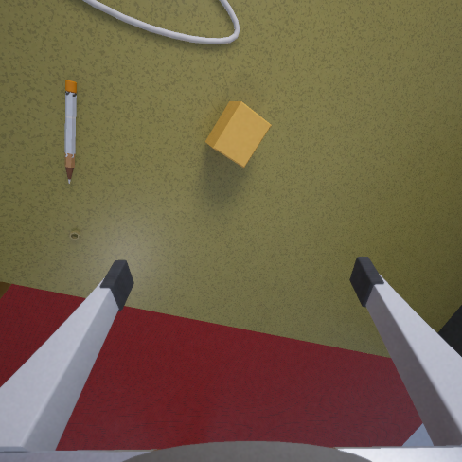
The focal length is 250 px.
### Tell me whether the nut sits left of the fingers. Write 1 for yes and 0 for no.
1

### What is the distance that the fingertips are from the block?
18.3 centimetres

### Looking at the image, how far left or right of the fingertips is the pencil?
left 17.3 centimetres

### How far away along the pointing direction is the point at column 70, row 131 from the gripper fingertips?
17.3 centimetres

